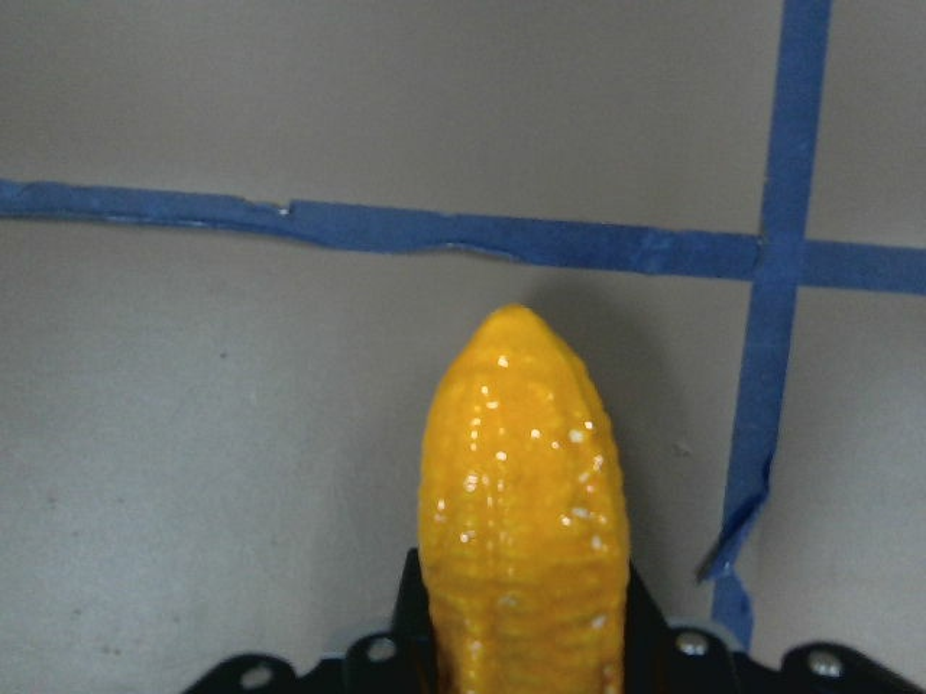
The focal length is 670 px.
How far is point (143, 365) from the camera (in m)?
0.15
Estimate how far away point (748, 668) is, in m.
0.11
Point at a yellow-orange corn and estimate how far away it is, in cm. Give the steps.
Location: (523, 516)
Endpoints: (420, 499), (622, 499)
Span in pixels = 622 - 420 = 202 px
Physical span ≈ 3.7 cm
Depth = focal length * physical span / span in pixels = 670 * 3.7 / 202 = 12.3 cm
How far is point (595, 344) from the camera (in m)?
0.15
